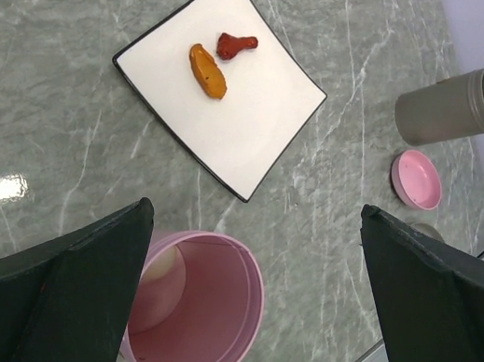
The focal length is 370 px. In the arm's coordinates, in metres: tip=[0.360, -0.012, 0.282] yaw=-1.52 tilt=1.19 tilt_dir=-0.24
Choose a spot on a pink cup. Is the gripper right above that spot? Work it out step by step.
Pink cup: pixel (195, 316)
Going straight down, the gripper lands at: (109, 229)
Offset right in the picture ≈ 0.073 m
Offset up in the picture ≈ -0.082 m
Picture right, in the arm's axes = (cos(yaw), sin(yaw)) = (cos(-1.52), sin(-1.52)) = (0.051, -0.999)
Picture up, in the arm's axes = (-sin(yaw), cos(yaw)) = (0.999, 0.051)
Move = offset right · picture right + offset up · picture up = 0.073 · (0.051, -0.999) + (-0.082) · (0.999, 0.051) = (-0.078, -0.077) m
Target = tip + move = (0.360, -0.012) + (-0.078, -0.077) = (0.282, -0.089) m
Distance to move = √((-0.078)² + (-0.077)²) = 0.110 m
Lined up (within 0.02 m)? 0.110 ≥ 0.02, so no
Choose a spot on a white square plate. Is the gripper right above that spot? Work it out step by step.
White square plate: pixel (239, 133)
Going straight down, the gripper lands at: (109, 229)
Offset right in the picture ≈ 0.138 m
Offset up in the picture ≈ 0.123 m
Picture right, in the arm's axes = (cos(yaw), sin(yaw)) = (cos(-1.52), sin(-1.52)) = (0.051, -0.999)
Picture up, in the arm's axes = (-sin(yaw), cos(yaw)) = (0.999, 0.051)
Move = offset right · picture right + offset up · picture up = 0.138 · (0.051, -0.999) + 0.123 · (0.999, 0.051) = (0.130, -0.132) m
Target = tip + move = (0.360, -0.012) + (0.130, -0.132) = (0.490, -0.144) m
Distance to move = √(0.130² + (-0.132)²) = 0.185 m
Lined up (within 0.02 m)? 0.185 ≥ 0.02, so no
